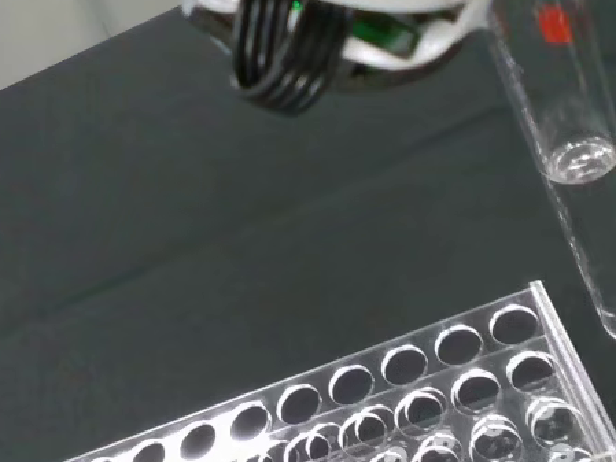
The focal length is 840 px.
Give the 3D distance separating the spot at pixel <483, 450> and the spot at pixel <139, 363>.
9.5 in
From the camera's point of view, is the spot at pixel <169, 214> or the spot at pixel <139, 363> farther away?
the spot at pixel <169, 214>
Checking: how far is the spot at pixel <372, 98> from the spot at pixel <73, 121>?
10.7 in
Which one is more in the foreground, the spot at pixel <73, 121> or the spot at pixel <483, 450>?
the spot at pixel <483, 450>
Which one is closer to the lens, the spot at pixel <372, 98> or the spot at pixel <232, 405>, in this image?
the spot at pixel <232, 405>
Guess how far the spot at pixel <383, 391> is from the lens.
13.6 in
How far apart are the spot at pixel <169, 214> and the spot at pixel <383, 391> in real space, point to point?
11.1 in
